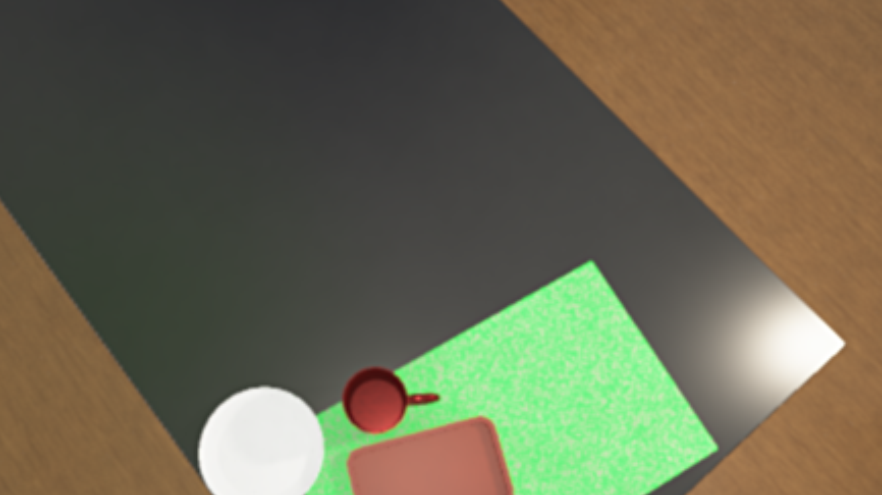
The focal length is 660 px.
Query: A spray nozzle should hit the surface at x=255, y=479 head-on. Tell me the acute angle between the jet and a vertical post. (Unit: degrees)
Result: ~0 deg
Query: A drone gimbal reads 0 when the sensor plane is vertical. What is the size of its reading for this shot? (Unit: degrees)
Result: ~70 deg
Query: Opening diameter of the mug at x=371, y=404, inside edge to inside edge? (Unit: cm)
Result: ~6.8cm
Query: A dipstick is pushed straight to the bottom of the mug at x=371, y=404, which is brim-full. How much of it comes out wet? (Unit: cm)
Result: ~5.6cm
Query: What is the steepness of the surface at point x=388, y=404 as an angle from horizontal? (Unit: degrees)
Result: ~1 deg
